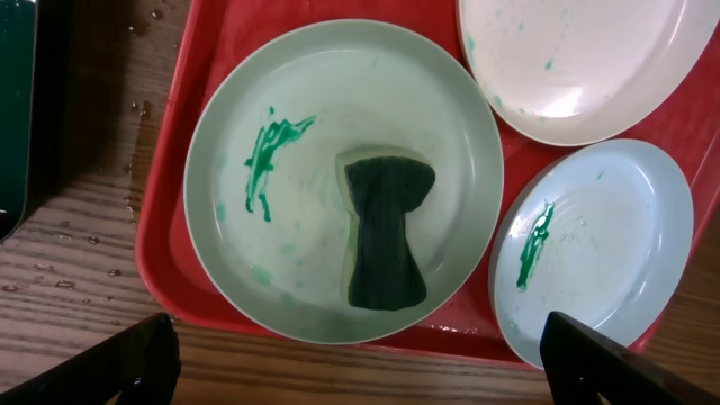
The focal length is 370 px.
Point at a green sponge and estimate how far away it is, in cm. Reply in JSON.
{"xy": [386, 173], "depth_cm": 19.4}
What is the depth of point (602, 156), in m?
0.265
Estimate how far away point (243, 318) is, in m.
0.215
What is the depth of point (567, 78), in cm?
24.9
